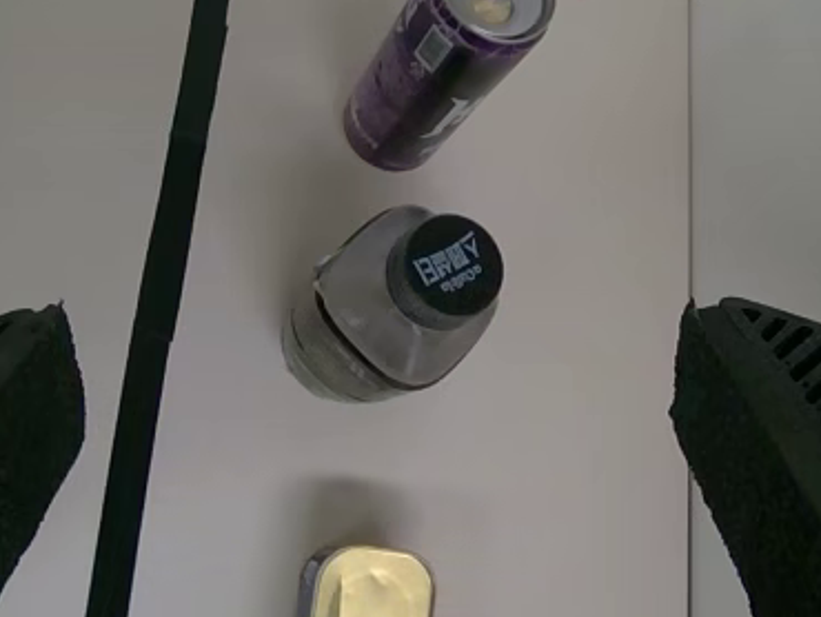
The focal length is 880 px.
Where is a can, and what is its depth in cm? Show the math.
Position in the image: (475, 16)
Opposite edges: (397, 19), (495, 84)
Apparent span = √((495 - 397)² + (84 - 19)²) = 118 px
True span ≈ 5.2 cm
Depth = focal length × true span / apparent span = 880 × 5.2 / 118 = 38.8 cm
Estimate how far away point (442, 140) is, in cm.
46.5
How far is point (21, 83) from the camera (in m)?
0.435
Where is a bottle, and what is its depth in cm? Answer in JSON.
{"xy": [402, 300], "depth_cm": 31.0}
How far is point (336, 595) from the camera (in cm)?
38.4
